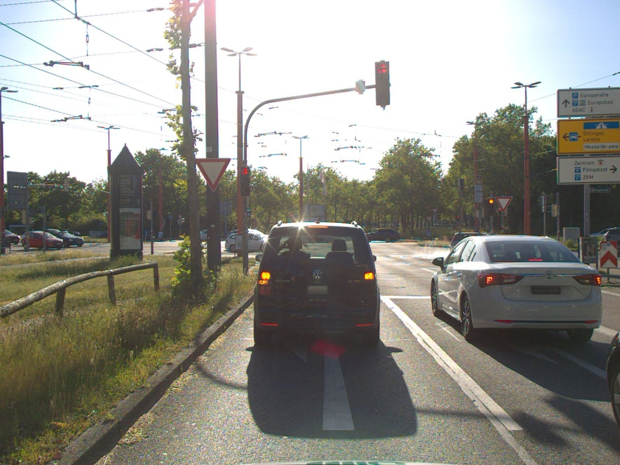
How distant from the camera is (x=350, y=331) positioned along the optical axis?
27.2 ft

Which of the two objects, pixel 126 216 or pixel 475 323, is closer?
pixel 475 323

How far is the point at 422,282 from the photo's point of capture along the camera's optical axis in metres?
19.3

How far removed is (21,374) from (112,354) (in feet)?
5.72

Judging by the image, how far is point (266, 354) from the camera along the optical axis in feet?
25.7

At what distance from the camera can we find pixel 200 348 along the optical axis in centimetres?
756

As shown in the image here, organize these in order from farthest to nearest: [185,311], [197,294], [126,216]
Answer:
1. [126,216]
2. [197,294]
3. [185,311]

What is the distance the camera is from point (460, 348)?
8.20 metres

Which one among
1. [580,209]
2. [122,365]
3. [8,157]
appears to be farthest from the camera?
[580,209]

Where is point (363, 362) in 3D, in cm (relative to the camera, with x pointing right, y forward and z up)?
(63, 737, -146)

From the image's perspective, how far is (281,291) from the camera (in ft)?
26.4

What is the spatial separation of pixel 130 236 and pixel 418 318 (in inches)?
855

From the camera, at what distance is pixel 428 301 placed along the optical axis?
45.5ft

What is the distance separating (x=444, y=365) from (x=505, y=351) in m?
1.33

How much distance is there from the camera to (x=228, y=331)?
960 centimetres

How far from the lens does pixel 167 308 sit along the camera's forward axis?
9.79 meters

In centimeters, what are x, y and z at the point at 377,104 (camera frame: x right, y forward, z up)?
(181, 1685, 330)

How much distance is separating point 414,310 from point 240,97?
30050 millimetres

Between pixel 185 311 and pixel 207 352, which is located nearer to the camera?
pixel 207 352

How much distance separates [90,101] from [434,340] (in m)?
17.1

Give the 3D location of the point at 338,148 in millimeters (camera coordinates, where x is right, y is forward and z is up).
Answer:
(1389, 30420, 3901)

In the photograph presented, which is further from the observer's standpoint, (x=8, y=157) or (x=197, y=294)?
(x=8, y=157)

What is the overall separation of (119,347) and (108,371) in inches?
40.1
